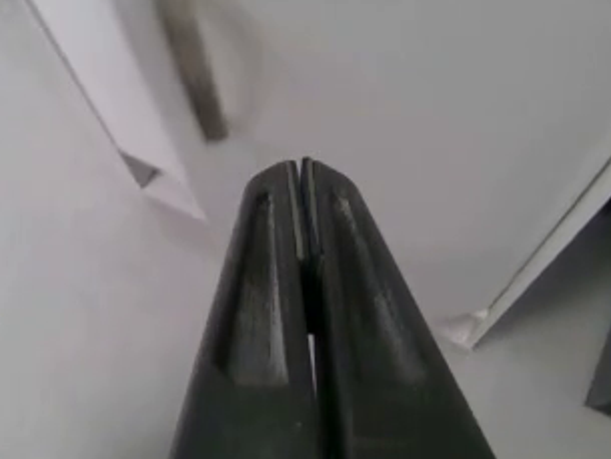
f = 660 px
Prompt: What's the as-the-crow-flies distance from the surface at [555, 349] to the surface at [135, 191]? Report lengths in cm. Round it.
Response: Looks like 68 centimeters.

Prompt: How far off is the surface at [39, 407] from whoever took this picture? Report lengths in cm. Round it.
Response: Approximately 97 centimeters.

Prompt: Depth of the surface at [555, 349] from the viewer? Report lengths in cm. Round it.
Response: It's about 95 centimeters away.

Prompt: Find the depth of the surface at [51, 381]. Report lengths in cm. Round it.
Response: Looks like 98 centimeters.

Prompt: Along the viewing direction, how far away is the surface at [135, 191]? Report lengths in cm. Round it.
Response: Roughly 107 centimeters from the viewpoint.

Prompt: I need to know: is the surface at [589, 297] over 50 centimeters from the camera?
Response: Yes

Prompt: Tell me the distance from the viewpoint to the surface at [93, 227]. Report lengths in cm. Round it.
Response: Around 105 centimeters.

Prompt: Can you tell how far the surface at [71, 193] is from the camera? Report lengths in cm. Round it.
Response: The surface at [71, 193] sits about 108 centimeters away.

